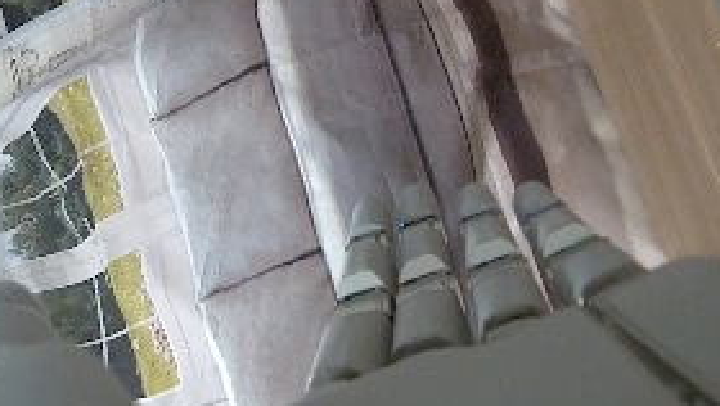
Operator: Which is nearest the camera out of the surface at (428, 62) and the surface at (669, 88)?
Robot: Going with the surface at (669, 88).
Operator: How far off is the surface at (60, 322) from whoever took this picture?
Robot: The surface at (60, 322) sits about 698 millimeters away.
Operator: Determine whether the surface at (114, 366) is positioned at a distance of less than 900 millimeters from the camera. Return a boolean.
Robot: true
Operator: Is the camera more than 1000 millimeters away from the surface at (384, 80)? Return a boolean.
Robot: false
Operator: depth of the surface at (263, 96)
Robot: Estimated at 586 millimeters.
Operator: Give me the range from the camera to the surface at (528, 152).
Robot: Somewhere near 558 millimeters.
